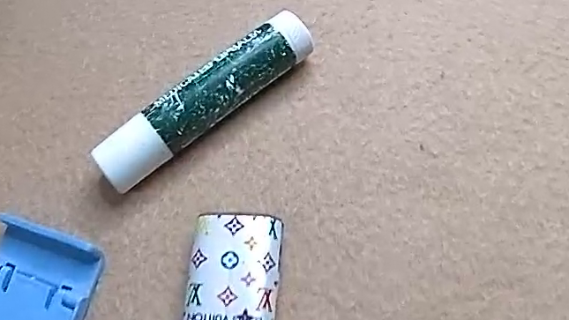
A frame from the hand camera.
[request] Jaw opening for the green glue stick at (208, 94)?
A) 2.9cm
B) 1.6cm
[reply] B)
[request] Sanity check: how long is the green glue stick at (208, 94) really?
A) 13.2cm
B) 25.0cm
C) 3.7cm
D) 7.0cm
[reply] D)
